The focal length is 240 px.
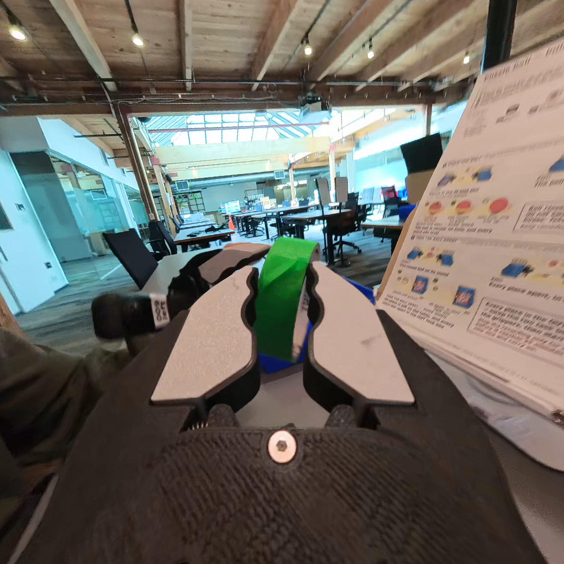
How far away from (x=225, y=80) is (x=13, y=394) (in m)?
5.166

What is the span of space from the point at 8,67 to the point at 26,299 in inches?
130.42

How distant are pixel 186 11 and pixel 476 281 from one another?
4051 mm

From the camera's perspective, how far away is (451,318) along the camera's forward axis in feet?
1.049

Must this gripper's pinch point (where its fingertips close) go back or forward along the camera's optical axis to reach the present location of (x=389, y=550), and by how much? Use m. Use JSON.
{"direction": "back", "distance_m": 0.107}

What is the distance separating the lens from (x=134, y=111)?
4.255m

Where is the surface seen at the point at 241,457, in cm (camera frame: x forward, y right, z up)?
(4.8, -0.8, -3.6)

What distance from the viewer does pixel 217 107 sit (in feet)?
15.280

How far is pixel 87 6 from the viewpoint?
2752mm

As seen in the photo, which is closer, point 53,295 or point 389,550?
point 389,550

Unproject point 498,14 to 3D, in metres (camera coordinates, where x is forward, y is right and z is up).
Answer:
(0.515, 0.471, 0.582)

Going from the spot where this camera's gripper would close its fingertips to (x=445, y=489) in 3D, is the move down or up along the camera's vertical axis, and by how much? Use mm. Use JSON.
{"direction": "down", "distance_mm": 47}

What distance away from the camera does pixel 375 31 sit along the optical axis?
3894 mm

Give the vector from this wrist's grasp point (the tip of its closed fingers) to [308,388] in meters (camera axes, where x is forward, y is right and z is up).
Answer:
(-0.066, 0.009, -0.043)

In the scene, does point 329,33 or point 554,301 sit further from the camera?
point 329,33

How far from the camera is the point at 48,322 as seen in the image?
2.986 m

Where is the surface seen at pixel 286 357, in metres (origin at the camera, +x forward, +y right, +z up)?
(0.137, 0.003, -0.044)

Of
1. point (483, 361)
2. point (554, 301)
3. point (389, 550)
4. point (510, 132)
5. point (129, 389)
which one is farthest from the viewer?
point (510, 132)

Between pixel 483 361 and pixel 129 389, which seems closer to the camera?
pixel 129 389

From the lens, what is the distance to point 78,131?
196.57 inches

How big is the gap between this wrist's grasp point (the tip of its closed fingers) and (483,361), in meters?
0.287

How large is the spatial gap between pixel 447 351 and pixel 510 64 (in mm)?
441

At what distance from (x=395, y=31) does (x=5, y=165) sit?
22.171 feet

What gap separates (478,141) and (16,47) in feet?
18.312

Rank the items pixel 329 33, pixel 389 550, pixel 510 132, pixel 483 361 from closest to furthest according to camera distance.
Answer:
pixel 389 550, pixel 483 361, pixel 510 132, pixel 329 33

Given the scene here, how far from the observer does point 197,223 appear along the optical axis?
4.922m

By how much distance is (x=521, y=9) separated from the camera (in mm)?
3620
